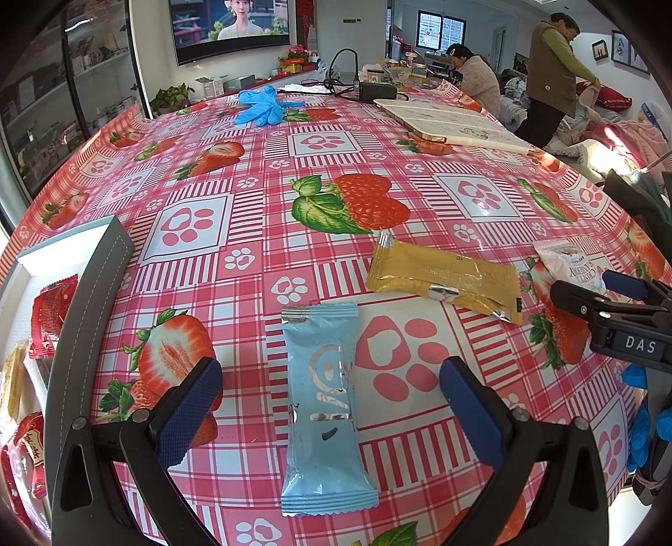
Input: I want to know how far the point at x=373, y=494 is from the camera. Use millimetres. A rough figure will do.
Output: 72 mm
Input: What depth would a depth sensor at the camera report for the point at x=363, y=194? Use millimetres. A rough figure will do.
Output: 189 mm
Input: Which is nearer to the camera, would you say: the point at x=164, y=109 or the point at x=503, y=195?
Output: the point at x=503, y=195
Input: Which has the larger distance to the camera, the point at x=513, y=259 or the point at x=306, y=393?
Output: the point at x=513, y=259
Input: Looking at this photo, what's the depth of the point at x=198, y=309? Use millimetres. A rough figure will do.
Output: 129 mm
